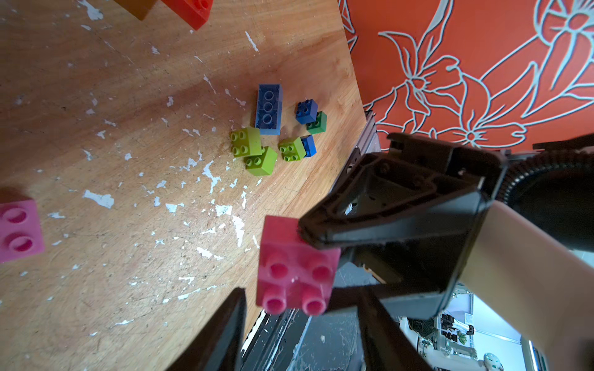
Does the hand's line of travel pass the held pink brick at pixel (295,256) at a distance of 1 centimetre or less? no
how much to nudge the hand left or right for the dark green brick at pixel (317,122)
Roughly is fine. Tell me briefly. Roughly 3 centimetres to the right.
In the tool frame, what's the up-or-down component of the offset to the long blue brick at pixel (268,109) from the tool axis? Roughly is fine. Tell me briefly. Should be 4 centimetres up.
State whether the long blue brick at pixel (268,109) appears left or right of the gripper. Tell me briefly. Left.
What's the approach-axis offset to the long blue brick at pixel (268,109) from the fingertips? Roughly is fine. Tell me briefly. 25 centimetres along the approach axis.
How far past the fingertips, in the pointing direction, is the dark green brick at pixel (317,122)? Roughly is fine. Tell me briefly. Approximately 33 centimetres.
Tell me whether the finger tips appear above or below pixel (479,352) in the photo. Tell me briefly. In the photo, the finger tips are above pixel (479,352).
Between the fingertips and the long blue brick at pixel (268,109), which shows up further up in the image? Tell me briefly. The long blue brick at pixel (268,109) is further up in the image.
